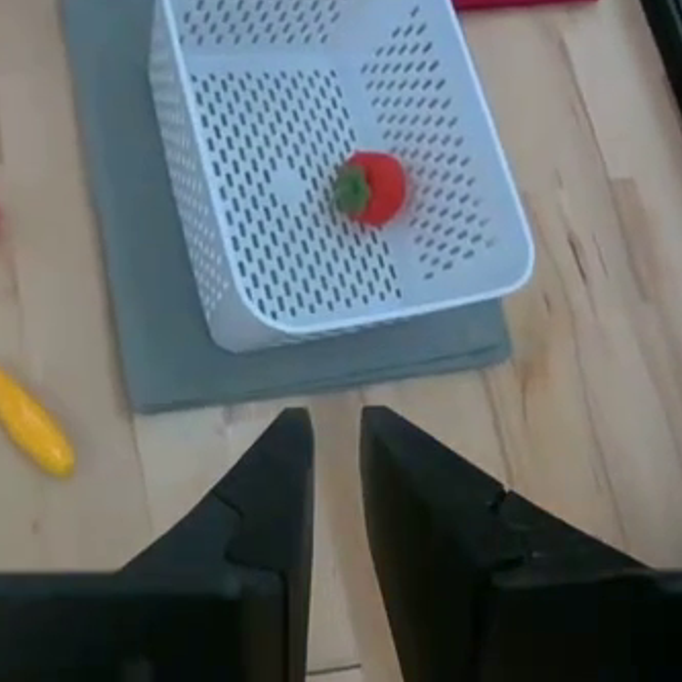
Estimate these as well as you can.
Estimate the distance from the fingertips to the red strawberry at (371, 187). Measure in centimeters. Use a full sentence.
Measured from the fingertips, the red strawberry at (371, 187) is 26.1 centimeters away.
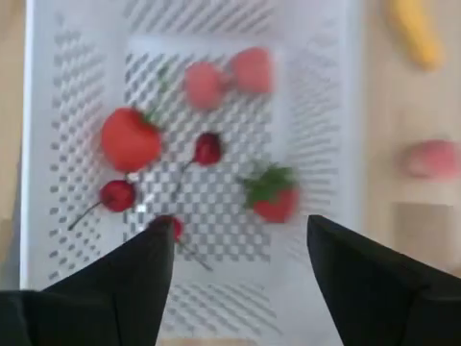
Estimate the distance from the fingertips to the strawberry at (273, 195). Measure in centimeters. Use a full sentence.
Measured from the fingertips, the strawberry at (273, 195) is 8.7 centimeters away.
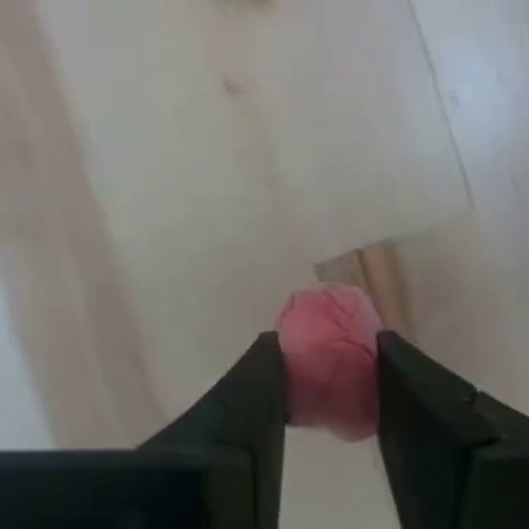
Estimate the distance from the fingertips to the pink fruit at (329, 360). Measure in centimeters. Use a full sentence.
Measured from the fingertips, the pink fruit at (329, 360) is 1.6 centimeters away.
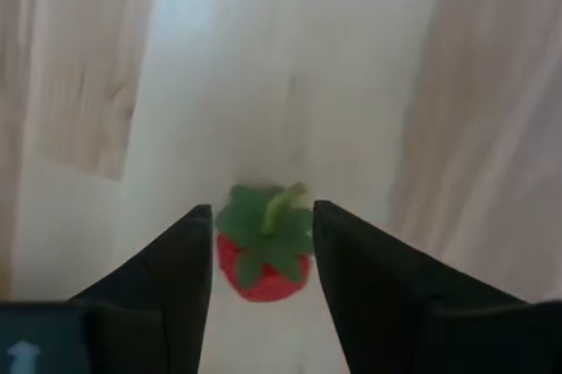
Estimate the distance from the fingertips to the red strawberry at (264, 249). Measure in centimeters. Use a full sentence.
Measured from the fingertips, the red strawberry at (264, 249) is 3.2 centimeters away.
